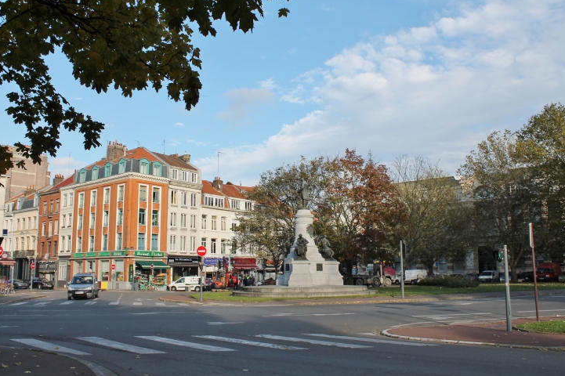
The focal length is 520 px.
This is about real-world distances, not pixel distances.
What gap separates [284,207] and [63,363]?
38.5 m

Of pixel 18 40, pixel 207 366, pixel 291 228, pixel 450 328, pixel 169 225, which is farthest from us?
pixel 169 225

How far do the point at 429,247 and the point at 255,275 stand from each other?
27765 millimetres

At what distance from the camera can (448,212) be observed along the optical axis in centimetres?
5421

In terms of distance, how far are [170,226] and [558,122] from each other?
43513 millimetres

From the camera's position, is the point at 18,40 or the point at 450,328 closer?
the point at 18,40

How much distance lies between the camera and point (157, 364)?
9069 millimetres

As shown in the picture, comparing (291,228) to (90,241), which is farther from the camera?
(90,241)

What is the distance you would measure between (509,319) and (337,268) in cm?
2141

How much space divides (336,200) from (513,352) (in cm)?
3361

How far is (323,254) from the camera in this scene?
116ft

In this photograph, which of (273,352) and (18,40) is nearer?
(18,40)

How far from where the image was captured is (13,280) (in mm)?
59319

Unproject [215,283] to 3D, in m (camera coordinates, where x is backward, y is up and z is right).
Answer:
(-53.89, -9.85, -6.92)

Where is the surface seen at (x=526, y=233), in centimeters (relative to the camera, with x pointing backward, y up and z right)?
(-5093, -445, 2365)

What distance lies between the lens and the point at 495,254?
1536cm

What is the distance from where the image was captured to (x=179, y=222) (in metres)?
65.1

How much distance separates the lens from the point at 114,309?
23.2 metres

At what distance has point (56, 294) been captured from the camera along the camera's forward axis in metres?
43.0

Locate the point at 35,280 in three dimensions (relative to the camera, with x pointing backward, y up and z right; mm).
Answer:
(-58692, -10291, -27585)

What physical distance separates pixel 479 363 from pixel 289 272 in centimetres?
2465

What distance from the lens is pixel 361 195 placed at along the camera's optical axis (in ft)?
142

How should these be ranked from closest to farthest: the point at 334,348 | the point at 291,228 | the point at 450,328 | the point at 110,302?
the point at 334,348 < the point at 450,328 < the point at 110,302 < the point at 291,228
